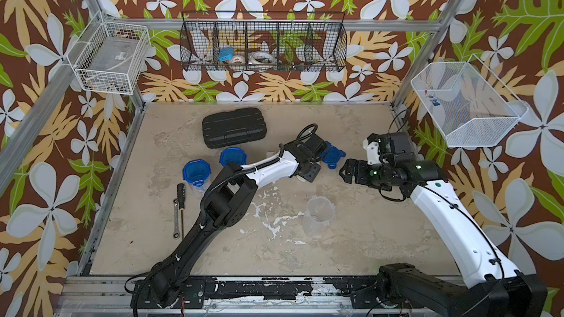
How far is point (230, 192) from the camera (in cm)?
63.5
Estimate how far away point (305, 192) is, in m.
0.958
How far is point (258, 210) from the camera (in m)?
0.916
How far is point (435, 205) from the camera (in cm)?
49.4
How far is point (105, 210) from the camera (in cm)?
96.7
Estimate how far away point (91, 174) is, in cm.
91.1
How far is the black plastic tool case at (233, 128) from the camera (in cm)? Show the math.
Endpoints: (202, 132), (264, 123)
True span ≈ 25.0 cm
Span in the image = √((264 - 202)² + (132 - 123)²) = 63 px
Focal length ≈ 270 px
Depth = focal length · true span / span in the image = 270 · 25.0 / 63 = 107.1 cm
